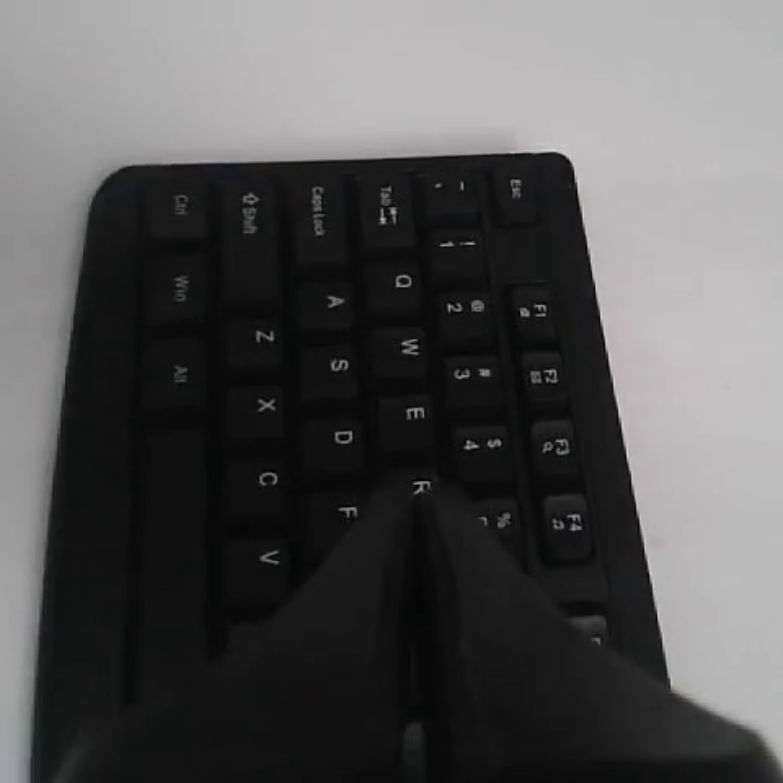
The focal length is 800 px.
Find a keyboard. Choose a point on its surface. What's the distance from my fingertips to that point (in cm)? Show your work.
Where the fingertips would meet: pixel (415, 585), depth ~ 12.0 cm
Keyboard: pixel (302, 333), depth ~ 20.6 cm
Ahead = object depth - fingertip depth = 20.6 - 12.0 = 8.6 cm
Right of the fingertips ~ -2.8 cm
Down from the fingertips ~ -4.0 cm
Straight-line distance = sqrt(ahead**2 + right**2 + down**2) = sqrt(8.6**2 + (-2.8)**2 + (-4.0)**2) = 9.9 cm
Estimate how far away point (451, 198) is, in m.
0.23
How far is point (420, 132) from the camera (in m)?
0.25
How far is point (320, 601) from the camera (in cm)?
8.1
